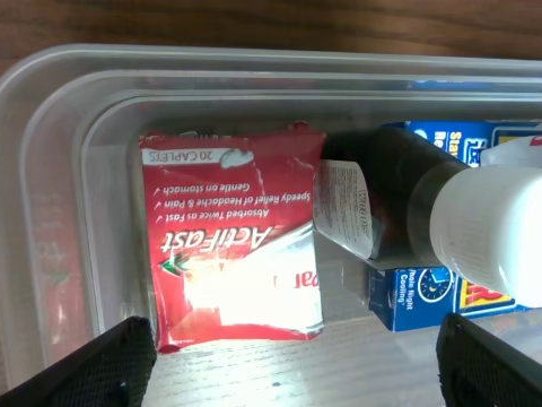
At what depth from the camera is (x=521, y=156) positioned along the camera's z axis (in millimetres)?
154

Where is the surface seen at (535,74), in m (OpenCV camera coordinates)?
(0.155, -0.076, 0.206)

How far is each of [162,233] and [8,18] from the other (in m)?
0.105

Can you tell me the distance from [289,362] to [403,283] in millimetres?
79

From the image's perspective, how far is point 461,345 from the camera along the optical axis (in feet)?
0.263

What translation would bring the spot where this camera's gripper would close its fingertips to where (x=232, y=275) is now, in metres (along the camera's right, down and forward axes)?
(-0.018, -0.006, 0.046)

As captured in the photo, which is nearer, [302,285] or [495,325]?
[302,285]

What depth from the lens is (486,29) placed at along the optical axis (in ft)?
0.636

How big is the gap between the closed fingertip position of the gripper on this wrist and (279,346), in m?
0.113

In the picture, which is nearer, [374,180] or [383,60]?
[374,180]

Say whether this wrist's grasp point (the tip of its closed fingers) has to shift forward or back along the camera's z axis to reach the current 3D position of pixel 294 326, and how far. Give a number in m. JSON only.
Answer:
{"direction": "forward", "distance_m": 0.054}

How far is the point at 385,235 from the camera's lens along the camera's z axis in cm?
11.9

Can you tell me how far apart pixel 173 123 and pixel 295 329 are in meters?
0.103

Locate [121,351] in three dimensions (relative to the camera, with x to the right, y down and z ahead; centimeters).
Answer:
(-3.3, 3.3, 8.2)

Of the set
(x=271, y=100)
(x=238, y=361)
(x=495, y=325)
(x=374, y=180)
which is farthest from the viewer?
(x=495, y=325)

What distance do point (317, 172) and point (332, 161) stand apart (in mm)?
12

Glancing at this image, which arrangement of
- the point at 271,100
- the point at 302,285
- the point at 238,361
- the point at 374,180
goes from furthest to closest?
the point at 238,361
the point at 271,100
the point at 302,285
the point at 374,180

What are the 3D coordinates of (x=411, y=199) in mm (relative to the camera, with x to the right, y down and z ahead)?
(42, -1, 108)

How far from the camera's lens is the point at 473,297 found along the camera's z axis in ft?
0.609

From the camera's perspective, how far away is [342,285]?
201 millimetres

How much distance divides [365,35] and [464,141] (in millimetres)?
71

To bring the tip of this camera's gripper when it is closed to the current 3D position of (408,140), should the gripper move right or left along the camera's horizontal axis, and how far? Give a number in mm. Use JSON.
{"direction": "right", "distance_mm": 46}

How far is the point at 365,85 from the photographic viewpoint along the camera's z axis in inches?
7.05

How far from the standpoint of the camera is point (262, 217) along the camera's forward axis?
0.140 m

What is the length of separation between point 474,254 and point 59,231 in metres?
0.162

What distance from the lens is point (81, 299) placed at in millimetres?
171

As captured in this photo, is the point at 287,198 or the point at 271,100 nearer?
the point at 287,198
